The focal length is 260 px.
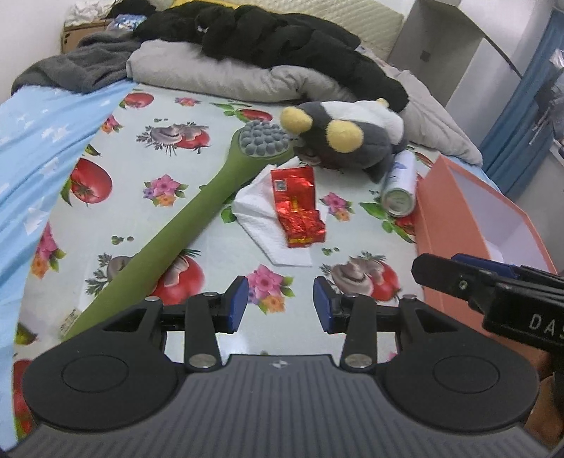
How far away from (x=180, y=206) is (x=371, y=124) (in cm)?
32.1

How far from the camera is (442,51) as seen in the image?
4.999ft

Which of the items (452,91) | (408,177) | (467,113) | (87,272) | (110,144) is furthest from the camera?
(467,113)

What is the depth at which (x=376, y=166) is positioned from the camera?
1.541 ft

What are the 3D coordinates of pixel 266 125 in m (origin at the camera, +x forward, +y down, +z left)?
(0.403, -0.154, 0.024)

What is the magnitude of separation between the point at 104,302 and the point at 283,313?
0.173m

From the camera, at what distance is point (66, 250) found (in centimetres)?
19.8

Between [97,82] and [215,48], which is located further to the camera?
[215,48]

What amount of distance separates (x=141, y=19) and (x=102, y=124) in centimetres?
133.7

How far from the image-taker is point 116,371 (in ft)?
0.154

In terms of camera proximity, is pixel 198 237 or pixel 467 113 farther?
pixel 467 113

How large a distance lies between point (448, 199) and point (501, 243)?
0.321 m

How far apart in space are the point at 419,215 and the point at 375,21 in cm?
183.7

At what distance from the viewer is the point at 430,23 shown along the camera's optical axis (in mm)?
1419

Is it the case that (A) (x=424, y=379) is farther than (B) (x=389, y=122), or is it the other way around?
(B) (x=389, y=122)

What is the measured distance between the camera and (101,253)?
22.9 centimetres

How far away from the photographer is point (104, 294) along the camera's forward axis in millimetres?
183

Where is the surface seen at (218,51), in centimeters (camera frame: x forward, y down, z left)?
(55.1, -42.9, 15.9)

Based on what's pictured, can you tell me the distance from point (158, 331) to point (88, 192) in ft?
0.886

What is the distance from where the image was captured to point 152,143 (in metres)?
0.365

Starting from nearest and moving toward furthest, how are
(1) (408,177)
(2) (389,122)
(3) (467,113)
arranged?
(1) (408,177) → (2) (389,122) → (3) (467,113)

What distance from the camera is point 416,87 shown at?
3.421 feet

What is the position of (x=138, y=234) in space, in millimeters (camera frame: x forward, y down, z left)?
(263, 14, 159)
